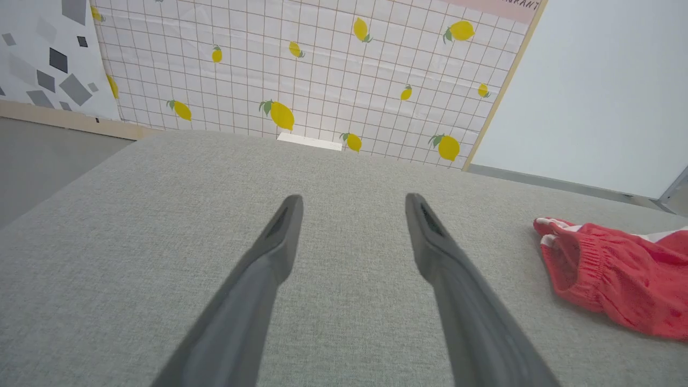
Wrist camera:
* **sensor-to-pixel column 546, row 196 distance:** 0.406 meters
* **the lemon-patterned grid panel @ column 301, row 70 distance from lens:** 0.799 meters
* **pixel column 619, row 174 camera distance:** 1.129 meters
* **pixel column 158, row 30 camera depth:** 0.745 meters
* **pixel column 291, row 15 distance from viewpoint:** 0.717 meters
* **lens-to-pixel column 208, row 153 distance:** 0.348 meters
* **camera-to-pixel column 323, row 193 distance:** 0.302 meters
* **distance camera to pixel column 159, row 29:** 0.744 meters
